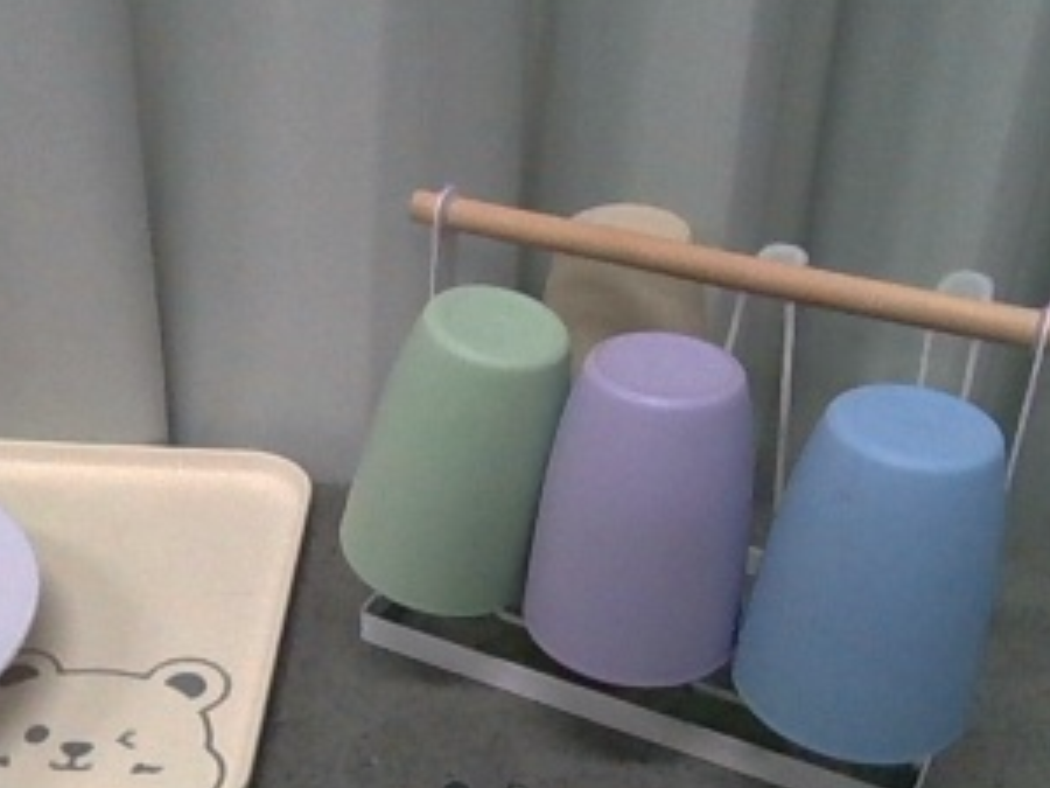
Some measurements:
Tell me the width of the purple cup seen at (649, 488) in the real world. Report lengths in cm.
6.9 cm
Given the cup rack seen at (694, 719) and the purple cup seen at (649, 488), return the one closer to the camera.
the purple cup
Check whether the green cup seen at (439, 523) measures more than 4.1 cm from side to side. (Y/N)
Y
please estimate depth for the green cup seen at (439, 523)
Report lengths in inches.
19.8 in
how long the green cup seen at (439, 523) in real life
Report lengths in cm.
12.1 cm
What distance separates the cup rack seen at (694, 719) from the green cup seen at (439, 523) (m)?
0.124 m
